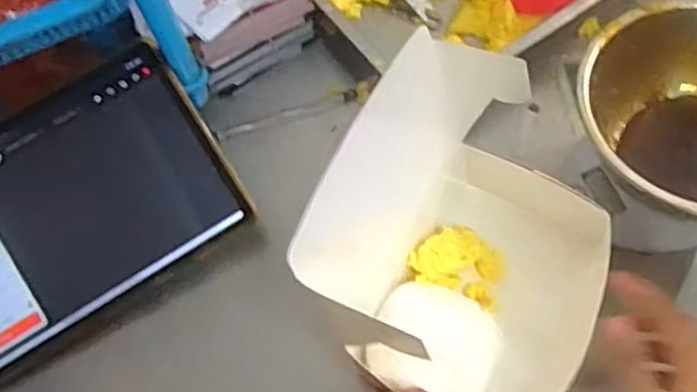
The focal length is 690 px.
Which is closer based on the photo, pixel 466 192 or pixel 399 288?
pixel 399 288

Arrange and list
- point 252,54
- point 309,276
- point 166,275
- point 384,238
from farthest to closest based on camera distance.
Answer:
point 252,54
point 166,275
point 384,238
point 309,276

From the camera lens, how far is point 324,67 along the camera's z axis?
2.067 feet

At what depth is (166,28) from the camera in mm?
490

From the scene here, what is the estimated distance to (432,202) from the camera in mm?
513

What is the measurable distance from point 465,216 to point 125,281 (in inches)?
10.35

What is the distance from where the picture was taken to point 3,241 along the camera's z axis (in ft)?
1.691

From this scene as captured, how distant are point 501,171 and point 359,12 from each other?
209 mm

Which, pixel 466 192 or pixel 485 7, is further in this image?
pixel 485 7

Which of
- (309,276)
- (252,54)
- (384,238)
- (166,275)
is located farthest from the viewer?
(252,54)

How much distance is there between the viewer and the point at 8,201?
0.519m

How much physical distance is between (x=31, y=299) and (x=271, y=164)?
0.683 feet

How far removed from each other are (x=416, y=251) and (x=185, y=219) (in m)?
0.180

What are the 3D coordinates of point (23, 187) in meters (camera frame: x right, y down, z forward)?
(-0.239, -0.008, 0.520)

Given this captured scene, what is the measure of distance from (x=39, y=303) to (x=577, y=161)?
1.388 feet

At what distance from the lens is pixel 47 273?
525 mm

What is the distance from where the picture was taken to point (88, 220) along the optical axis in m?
0.533

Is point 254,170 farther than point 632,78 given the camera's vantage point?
Yes

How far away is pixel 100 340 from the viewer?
1.720 feet

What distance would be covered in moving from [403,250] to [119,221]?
0.717ft

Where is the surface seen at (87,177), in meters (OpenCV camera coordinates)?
(-0.198, -0.015, 0.533)

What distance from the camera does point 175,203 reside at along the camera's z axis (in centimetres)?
53.8

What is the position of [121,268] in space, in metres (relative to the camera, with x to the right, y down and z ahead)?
(-0.170, 0.053, 0.533)
